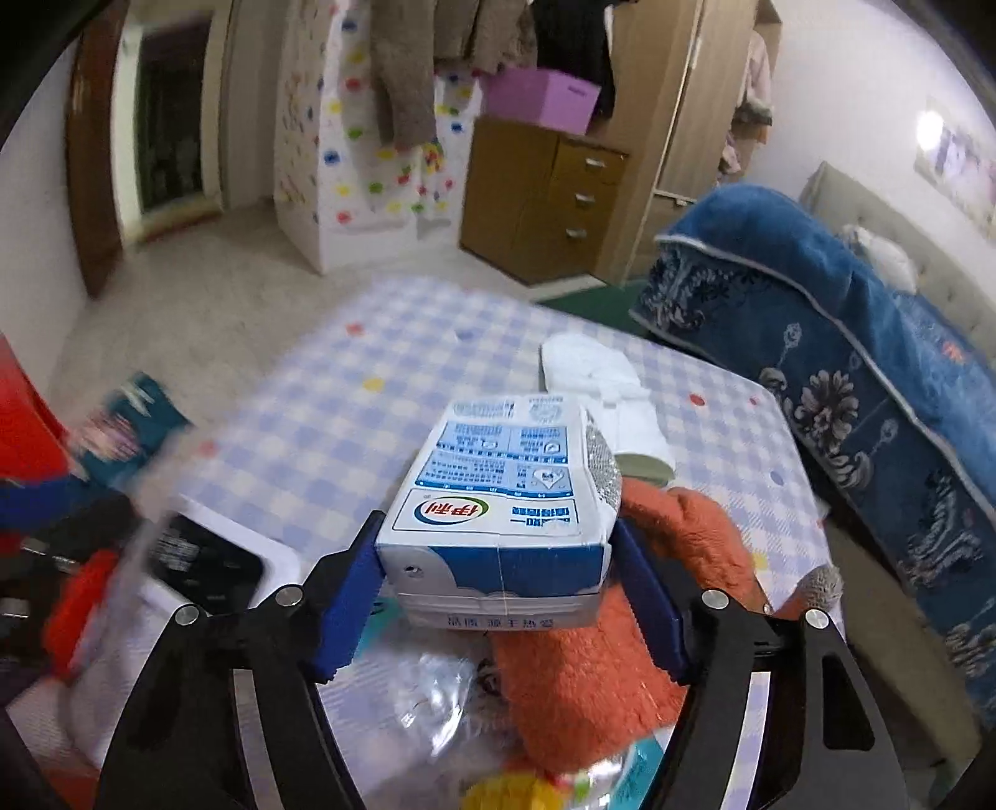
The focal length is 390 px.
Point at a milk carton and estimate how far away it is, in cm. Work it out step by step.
Location: (505, 499)
Opposite edges: (387, 512), (617, 512)
Span in pixels = 617 - 387 = 230 px
Real span ≈ 7.1 cm
Depth = focal length × real span / span in pixels = 390 × 7.1 / 230 = 12.0 cm
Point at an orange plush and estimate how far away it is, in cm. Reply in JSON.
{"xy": [623, 655], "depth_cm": 12.8}
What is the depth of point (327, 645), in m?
0.064
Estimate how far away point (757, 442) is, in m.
0.278
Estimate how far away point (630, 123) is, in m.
1.066
